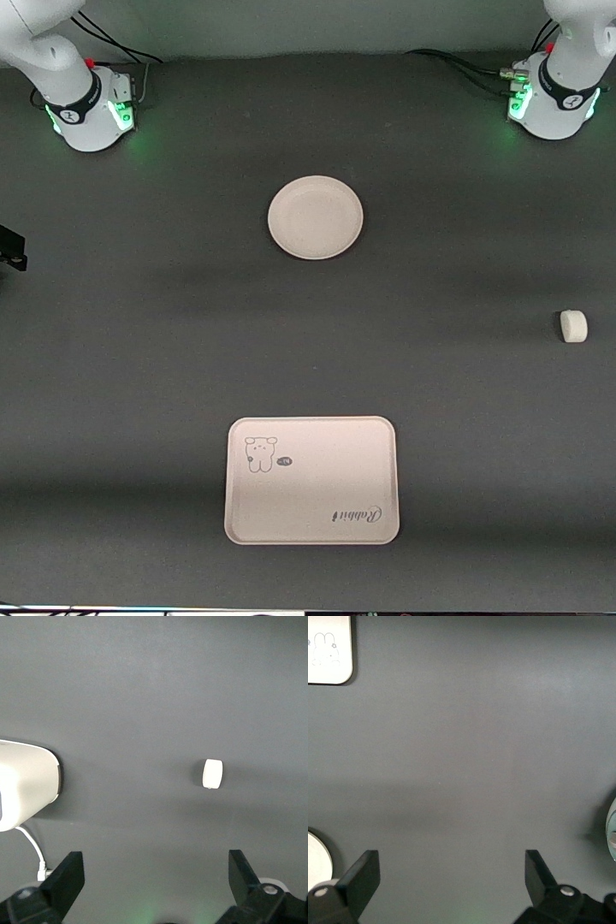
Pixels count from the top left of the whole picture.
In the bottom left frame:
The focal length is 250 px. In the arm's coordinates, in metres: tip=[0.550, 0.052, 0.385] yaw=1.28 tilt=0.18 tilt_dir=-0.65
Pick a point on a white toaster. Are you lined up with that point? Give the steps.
White toaster: pixel (10, 783)
Going straight down, the gripper lands at: (179, 756)
Gap right in the image ≈ -0.273 m
Gap up in the image ≈ -0.014 m
Image right, in the arm's axes = (cos(yaw), sin(yaw)) = (cos(1.28), sin(1.28)) = (0.287, 0.958)
Image up, in the arm's axes = (-sin(yaw), cos(yaw)) = (-0.958, 0.287)
Move = gap right × image right + gap up × image up = -0.273 × (0.287, 0.958) + (-0.014) × (-0.958, 0.287) = (-0.065, -0.266) m
Target = tip + move = (0.550, 0.052) + (-0.065, -0.266) = (0.485, -0.214) m
Length of the move = √((-0.065)² + (-0.266)²) = 0.274 m
Lined up (within 0.02 m)? 0.274 ≥ 0.02, so no
